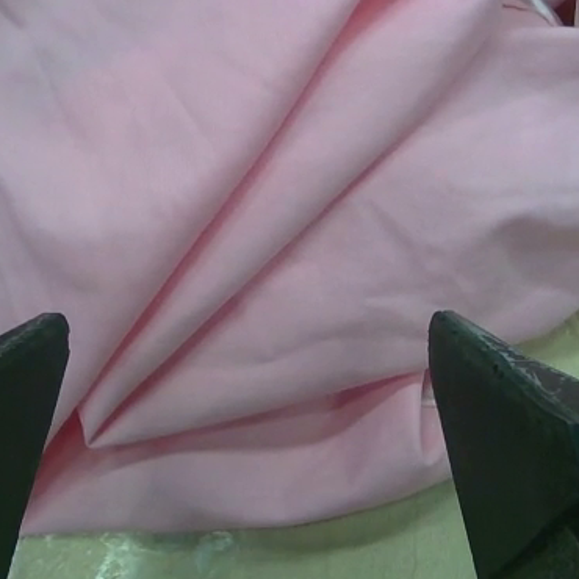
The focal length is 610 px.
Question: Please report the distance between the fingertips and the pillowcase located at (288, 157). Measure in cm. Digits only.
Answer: 5.1

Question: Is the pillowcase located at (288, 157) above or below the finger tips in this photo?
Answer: above

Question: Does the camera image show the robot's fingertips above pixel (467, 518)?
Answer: yes

